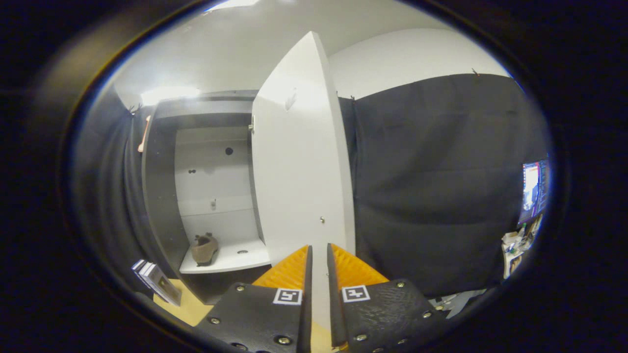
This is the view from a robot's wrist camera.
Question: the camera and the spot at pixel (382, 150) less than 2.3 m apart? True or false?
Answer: true

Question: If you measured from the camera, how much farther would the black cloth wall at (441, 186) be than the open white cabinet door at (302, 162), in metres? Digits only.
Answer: 0.479

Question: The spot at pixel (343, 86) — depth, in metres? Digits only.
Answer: 1.215

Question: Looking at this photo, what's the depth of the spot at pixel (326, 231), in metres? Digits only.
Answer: 0.169

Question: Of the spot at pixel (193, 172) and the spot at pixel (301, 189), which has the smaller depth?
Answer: spot at pixel (301, 189)

